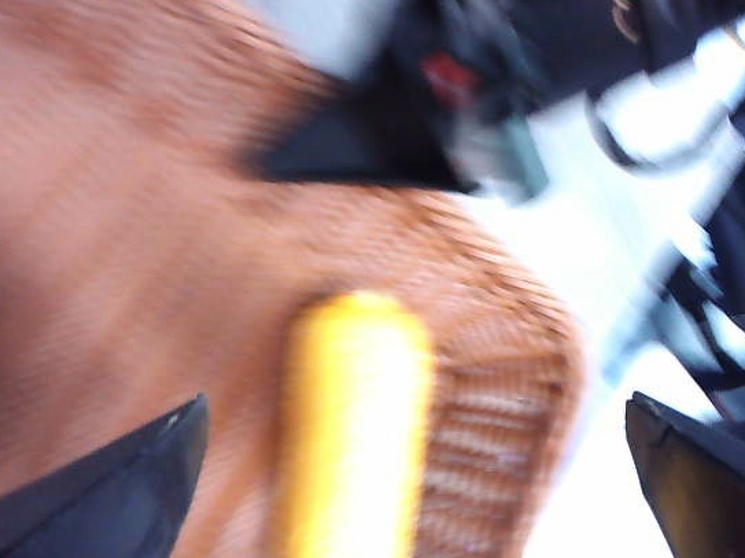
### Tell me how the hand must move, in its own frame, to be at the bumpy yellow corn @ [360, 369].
2.4 centimetres left, 4.9 centimetres down and 11.3 centimetres forward

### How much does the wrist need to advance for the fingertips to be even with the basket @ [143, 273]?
12.6 centimetres

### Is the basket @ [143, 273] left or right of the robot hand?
left

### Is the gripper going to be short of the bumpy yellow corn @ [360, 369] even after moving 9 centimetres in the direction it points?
yes

